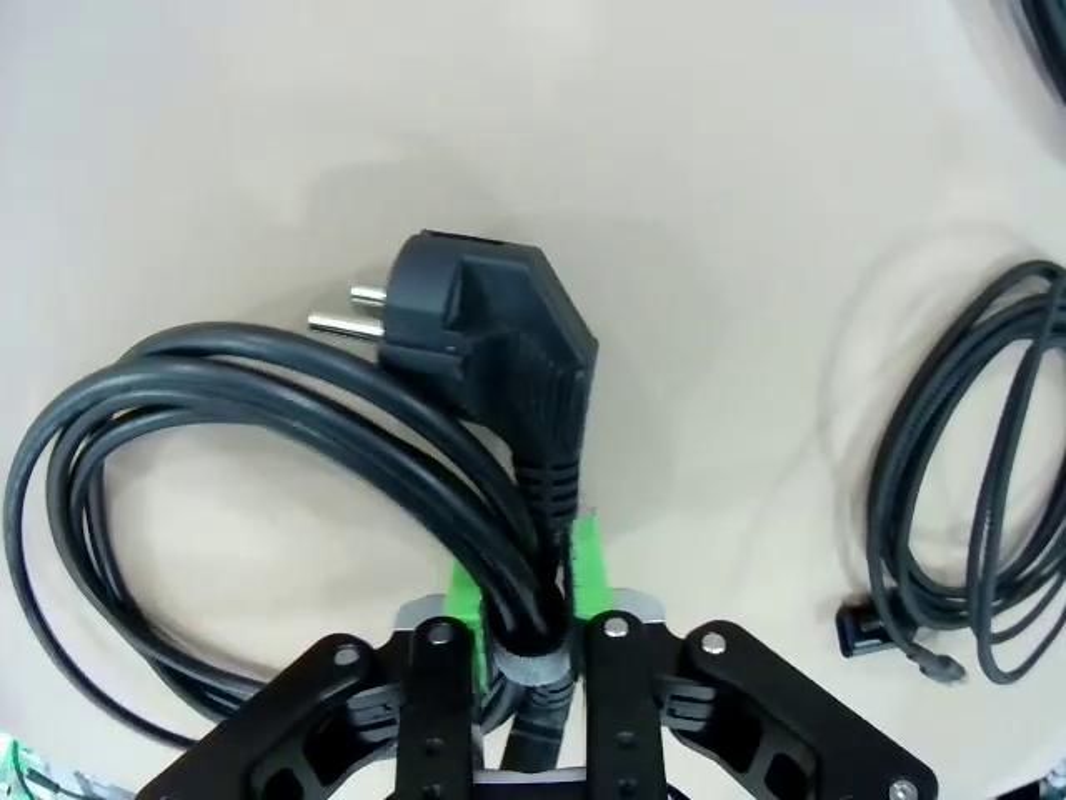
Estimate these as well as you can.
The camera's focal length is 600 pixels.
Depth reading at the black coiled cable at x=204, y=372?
Its depth is about 0.105 m.
